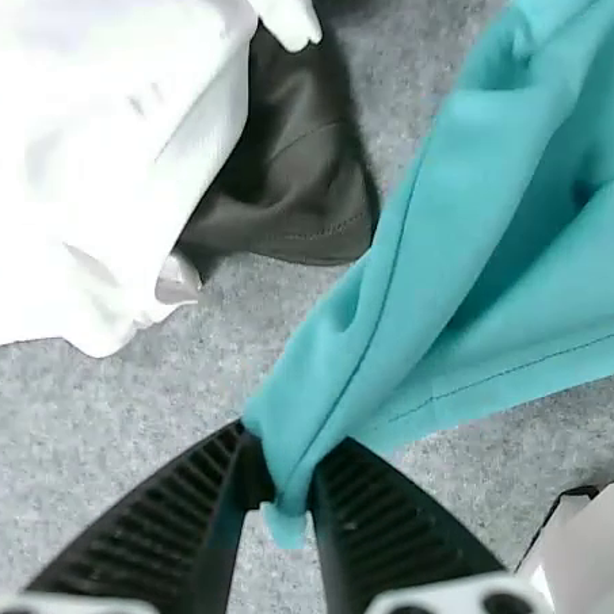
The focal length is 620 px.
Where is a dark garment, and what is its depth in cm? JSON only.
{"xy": [302, 187], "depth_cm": 22.0}
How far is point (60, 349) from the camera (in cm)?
27.7
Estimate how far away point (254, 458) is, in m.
0.114
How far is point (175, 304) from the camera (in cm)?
25.6
